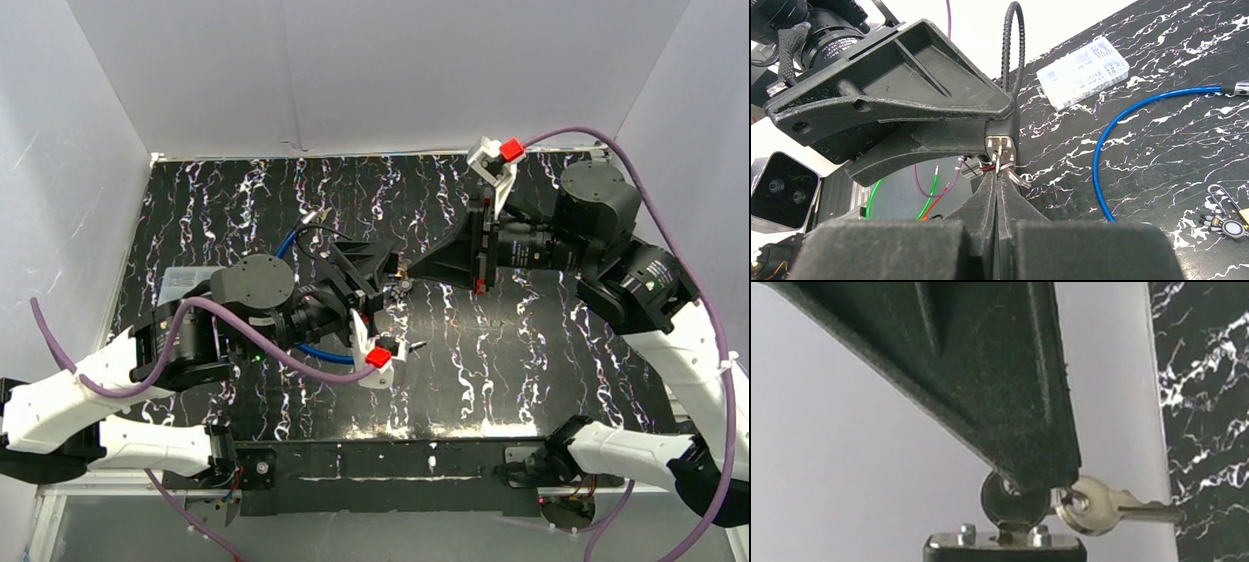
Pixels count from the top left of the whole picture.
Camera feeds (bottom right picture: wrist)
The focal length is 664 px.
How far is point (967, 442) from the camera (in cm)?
12.7
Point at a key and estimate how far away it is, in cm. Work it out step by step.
Position in the image: (1016, 506)
Opposite edges: (980, 496), (1045, 517)
Size in the image = √((1045 − 980)² + (517 − 496)²) = 68 px
Real size ≈ 1.5 cm
Depth = focal length × real size ÷ size in the image = 664 × 1.5 ÷ 68 = 14.6 cm
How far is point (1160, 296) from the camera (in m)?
0.883
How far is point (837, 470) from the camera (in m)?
0.746
